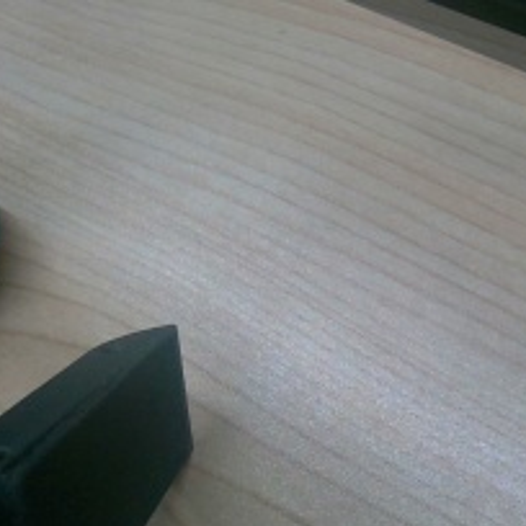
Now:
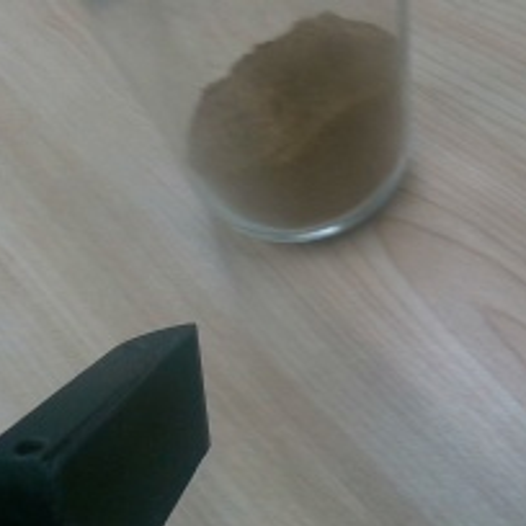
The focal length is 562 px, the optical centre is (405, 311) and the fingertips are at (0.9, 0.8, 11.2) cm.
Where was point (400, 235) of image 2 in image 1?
[5, 353]
